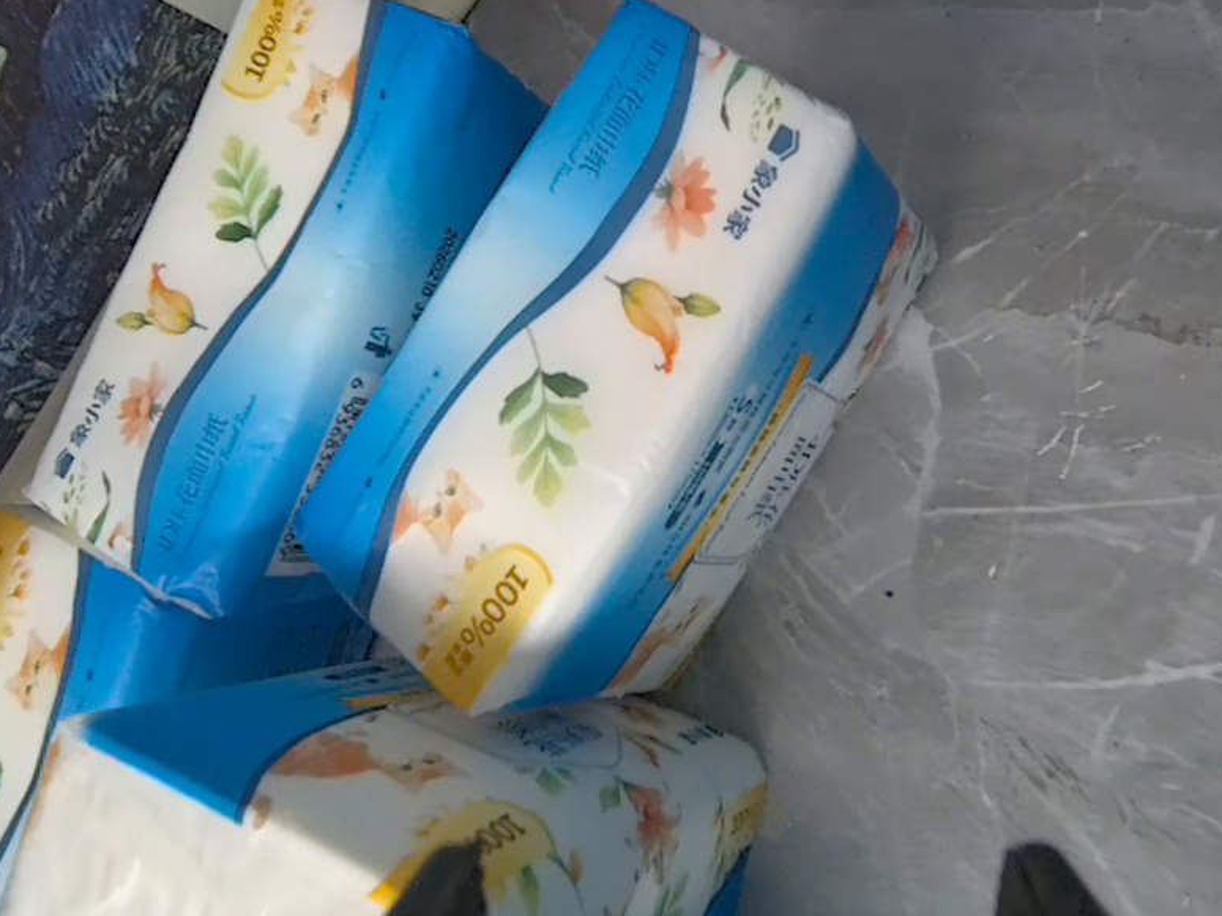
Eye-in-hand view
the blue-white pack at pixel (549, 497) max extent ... 5.0 inches
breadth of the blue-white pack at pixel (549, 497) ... 3.6 inches
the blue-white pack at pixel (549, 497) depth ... 8.1 inches
